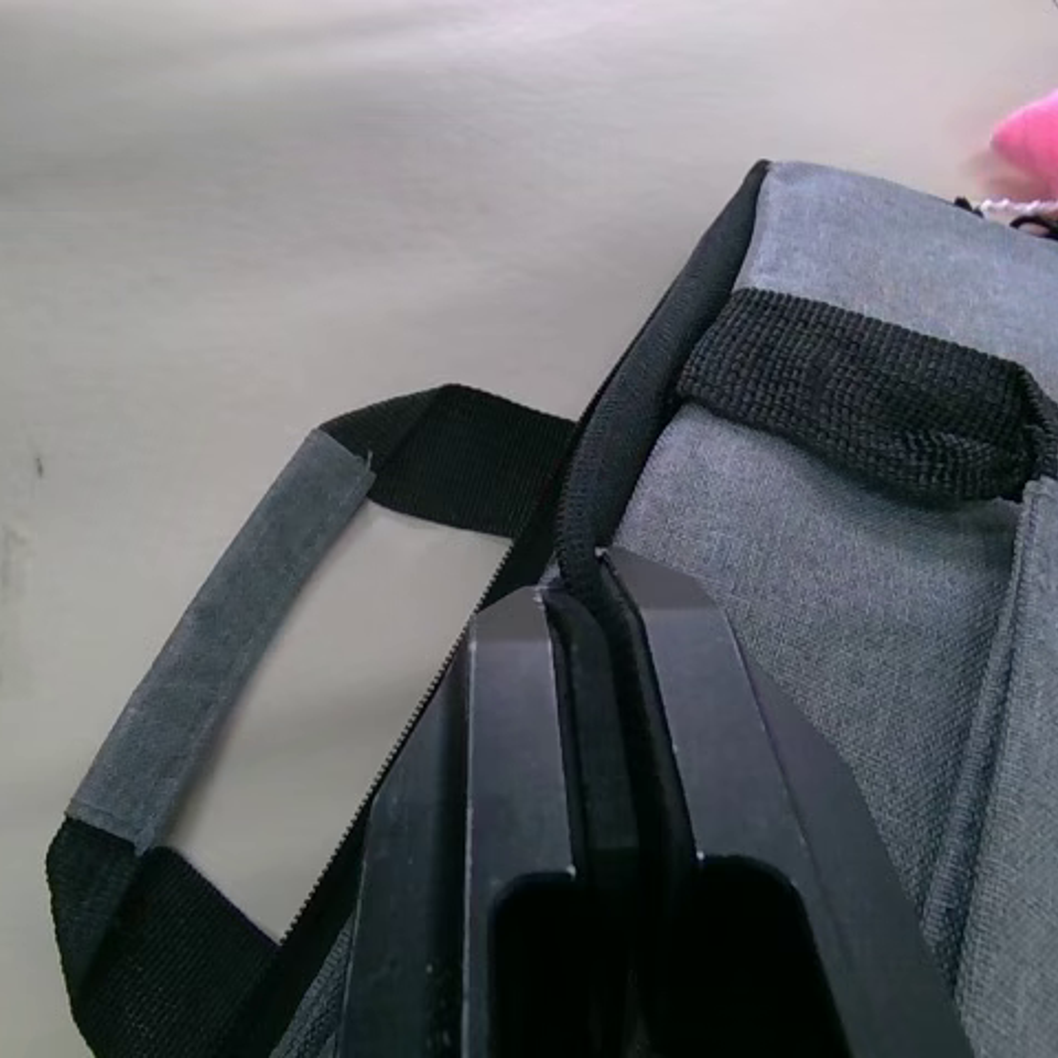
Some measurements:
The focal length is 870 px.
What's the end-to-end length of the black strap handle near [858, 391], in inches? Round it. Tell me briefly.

2 inches.

